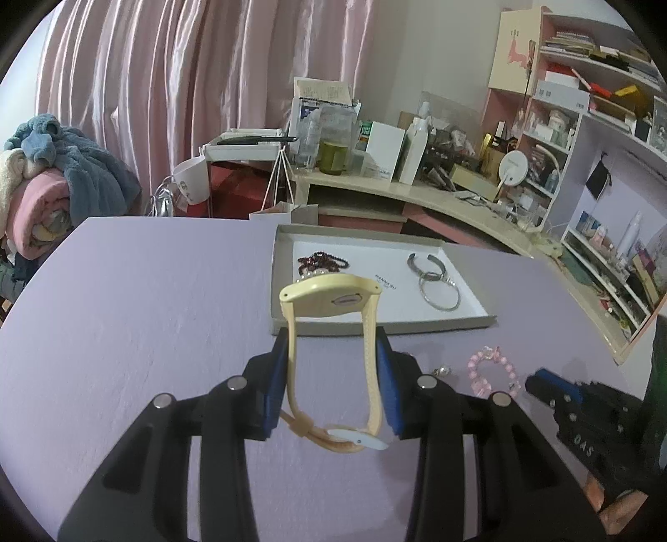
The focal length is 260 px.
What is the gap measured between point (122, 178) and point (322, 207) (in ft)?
2.852

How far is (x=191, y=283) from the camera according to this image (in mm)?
288

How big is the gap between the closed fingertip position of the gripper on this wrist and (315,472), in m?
0.124

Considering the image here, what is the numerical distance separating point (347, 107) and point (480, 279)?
672 mm

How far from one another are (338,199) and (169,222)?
528 millimetres

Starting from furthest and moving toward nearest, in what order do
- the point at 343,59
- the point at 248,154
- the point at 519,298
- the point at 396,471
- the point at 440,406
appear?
the point at 343,59 → the point at 248,154 → the point at 519,298 → the point at 396,471 → the point at 440,406

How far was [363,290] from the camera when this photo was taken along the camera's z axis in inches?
4.60

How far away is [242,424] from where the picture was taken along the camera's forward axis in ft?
0.196

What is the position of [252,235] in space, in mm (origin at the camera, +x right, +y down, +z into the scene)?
(-127, -59, 393)

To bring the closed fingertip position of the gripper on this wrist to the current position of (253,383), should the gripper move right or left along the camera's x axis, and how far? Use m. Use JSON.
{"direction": "left", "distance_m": 0.025}

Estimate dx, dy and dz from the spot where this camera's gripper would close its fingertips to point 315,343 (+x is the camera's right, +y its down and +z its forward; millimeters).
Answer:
(-17, 39, 126)

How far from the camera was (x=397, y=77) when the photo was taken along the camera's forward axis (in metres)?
0.835

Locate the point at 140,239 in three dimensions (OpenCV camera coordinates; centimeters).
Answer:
(-31.9, -5.5, 33.5)

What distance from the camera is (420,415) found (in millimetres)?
63

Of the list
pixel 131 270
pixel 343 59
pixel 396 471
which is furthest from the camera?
pixel 343 59

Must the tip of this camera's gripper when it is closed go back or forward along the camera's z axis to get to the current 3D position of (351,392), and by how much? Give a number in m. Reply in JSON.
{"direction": "forward", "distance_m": 0.088}

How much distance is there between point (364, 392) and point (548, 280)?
0.585 metres

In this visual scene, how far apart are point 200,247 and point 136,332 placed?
0.169 meters

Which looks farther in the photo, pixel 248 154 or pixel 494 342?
pixel 248 154

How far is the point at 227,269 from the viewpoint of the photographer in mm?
320

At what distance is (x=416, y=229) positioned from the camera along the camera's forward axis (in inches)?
33.22

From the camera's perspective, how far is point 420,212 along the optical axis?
0.785 m

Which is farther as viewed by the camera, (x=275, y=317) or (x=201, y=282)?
(x=201, y=282)

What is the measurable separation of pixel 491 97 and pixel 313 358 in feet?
4.664

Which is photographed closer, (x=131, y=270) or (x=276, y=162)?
(x=131, y=270)

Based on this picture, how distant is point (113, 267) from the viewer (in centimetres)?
27.4

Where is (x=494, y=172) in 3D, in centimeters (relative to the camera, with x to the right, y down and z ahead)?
(73.3, -45.3, 92.9)
